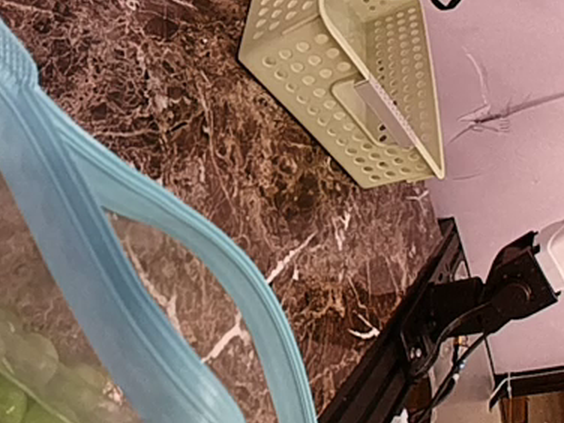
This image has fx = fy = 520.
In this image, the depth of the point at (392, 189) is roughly 56.5 cm.
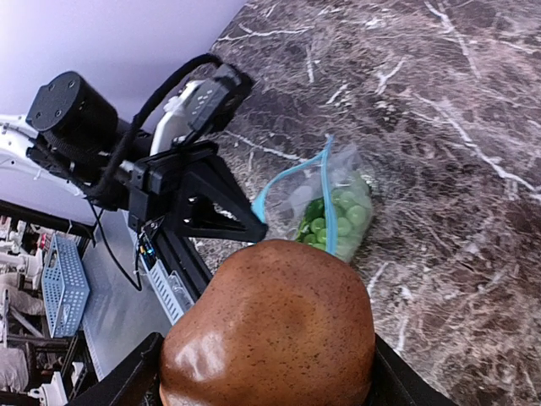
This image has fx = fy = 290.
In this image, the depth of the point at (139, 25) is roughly 55.0 cm.
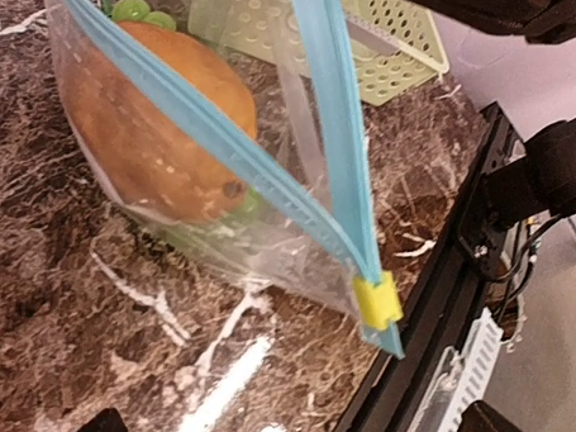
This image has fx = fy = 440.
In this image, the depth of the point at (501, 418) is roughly 7.9 cm.
